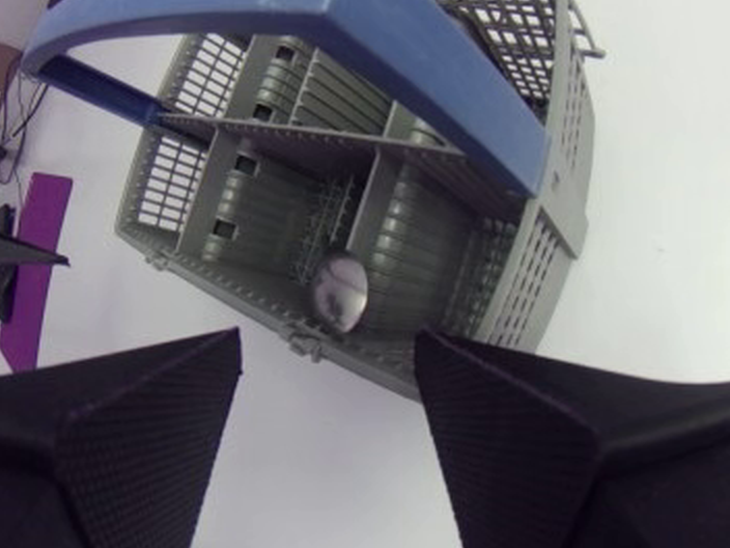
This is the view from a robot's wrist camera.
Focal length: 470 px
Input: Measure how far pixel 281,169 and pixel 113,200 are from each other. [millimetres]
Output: 349mm.
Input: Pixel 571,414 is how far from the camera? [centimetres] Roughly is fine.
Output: 6cm.
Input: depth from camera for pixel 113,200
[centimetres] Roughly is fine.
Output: 49cm.
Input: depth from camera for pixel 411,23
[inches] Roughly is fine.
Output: 3in.
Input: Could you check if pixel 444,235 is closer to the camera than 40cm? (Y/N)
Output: Y.
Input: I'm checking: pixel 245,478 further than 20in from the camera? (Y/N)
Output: N.
